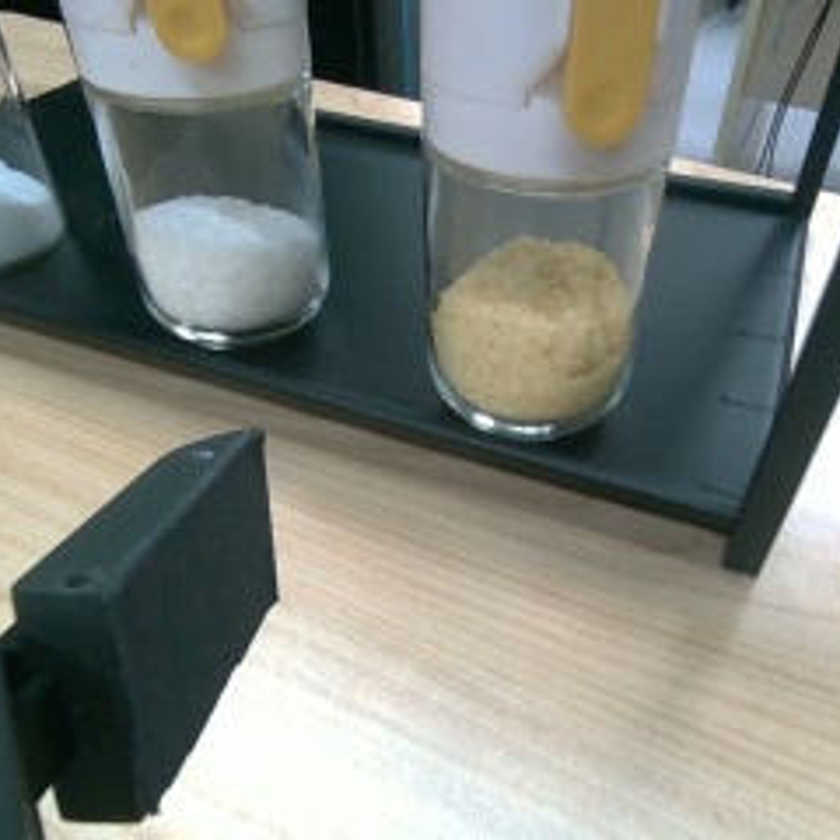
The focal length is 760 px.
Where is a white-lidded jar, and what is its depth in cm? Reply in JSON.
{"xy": [194, 64], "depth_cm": 18.1}
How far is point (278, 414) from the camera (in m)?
0.240
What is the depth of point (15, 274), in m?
0.272
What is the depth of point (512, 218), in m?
0.170
